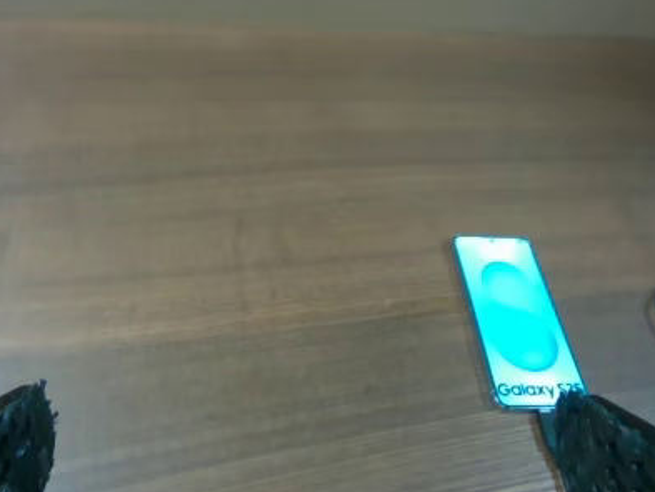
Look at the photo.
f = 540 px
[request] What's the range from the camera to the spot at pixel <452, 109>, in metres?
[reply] The camera is 0.574 m from the spot at pixel <452, 109>.
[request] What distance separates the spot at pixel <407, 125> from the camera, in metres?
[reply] Roughly 0.544 m from the viewpoint.
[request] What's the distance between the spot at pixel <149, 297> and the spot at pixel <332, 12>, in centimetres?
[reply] That's roughly 41.4 cm.
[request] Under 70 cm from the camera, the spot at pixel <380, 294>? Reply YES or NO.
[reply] YES
